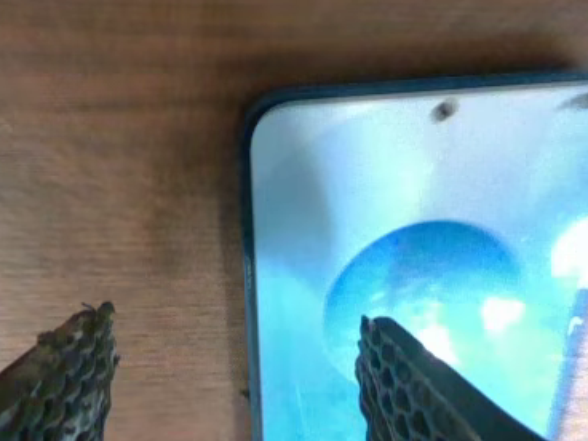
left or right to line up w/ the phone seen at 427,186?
right
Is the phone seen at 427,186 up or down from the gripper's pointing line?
up
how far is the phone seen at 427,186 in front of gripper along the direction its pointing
2 centimeters
